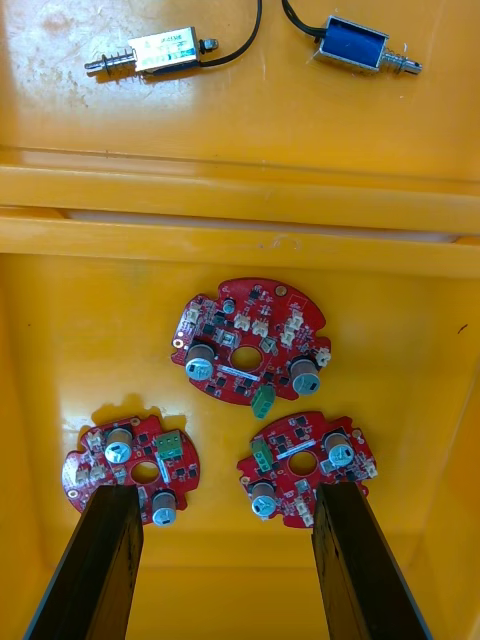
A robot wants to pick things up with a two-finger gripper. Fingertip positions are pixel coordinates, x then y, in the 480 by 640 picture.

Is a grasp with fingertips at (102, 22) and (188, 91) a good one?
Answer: No

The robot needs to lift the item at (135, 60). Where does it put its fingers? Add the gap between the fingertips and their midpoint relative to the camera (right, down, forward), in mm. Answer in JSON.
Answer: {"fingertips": [[135, 13], [150, 100]], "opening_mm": 36, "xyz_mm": [-42, -120, 186]}

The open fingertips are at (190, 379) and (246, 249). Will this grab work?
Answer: Yes

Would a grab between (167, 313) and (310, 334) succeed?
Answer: No

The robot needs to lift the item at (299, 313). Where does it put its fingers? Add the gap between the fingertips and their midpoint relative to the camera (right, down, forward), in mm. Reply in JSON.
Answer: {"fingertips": [[239, 407], [325, 297]], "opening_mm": 90, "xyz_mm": [31, 28, 242]}

